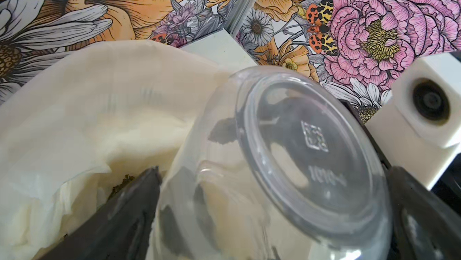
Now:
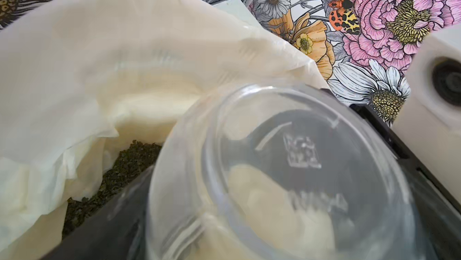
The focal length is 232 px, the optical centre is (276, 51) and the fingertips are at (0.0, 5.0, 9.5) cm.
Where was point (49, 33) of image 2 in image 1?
[51, 92]
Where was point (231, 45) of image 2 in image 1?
[207, 83]
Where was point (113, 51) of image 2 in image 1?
[103, 99]
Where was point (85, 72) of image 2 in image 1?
[80, 119]
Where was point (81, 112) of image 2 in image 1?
[75, 151]
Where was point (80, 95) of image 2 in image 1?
[76, 138]
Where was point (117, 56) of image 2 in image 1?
[107, 102]
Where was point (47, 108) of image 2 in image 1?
[48, 151]
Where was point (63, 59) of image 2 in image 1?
[60, 110]
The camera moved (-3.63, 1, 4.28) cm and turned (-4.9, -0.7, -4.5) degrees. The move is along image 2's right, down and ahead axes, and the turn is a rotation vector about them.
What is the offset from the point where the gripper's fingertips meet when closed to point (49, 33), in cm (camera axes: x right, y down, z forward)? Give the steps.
Same point in image 1: (51, 92)
Lens distortion: small, but non-square pixels can throw off triangulation
Depth by eye: about 13.4 cm
Right of the camera = (x - centre x) * depth / focal length = (49 - 276) * 13.4 / 232 = -13.1 cm
Down from the camera = (y - centre y) * depth / focal length = (33 - 51) * 13.4 / 232 = -1.0 cm
From the fingertips = (right, down, depth) - fingertips = (-13.1, -1.0, 13.4) - (0.0, 5.0, 9.5) = (-13.1, -6.0, 3.9) cm
Between the fingers? no
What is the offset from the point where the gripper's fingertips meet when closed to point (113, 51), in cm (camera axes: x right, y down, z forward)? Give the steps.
Same point in image 1: (103, 99)
Lens distortion: small, but non-square pixels can throw off triangulation
Depth by eye: about 19.4 cm
Right of the camera = (x - centre x) * depth / focal length = (113 - 276) * 19.4 / 232 = -13.6 cm
Down from the camera = (y - centre y) * depth / focal length = (51 - 51) * 19.4 / 232 = 0.0 cm
From the fingertips = (right, down, depth) - fingertips = (-13.6, 0.0, 19.4) - (0.0, 5.0, 9.5) = (-13.6, -5.0, 9.9) cm
Between the fingers? no
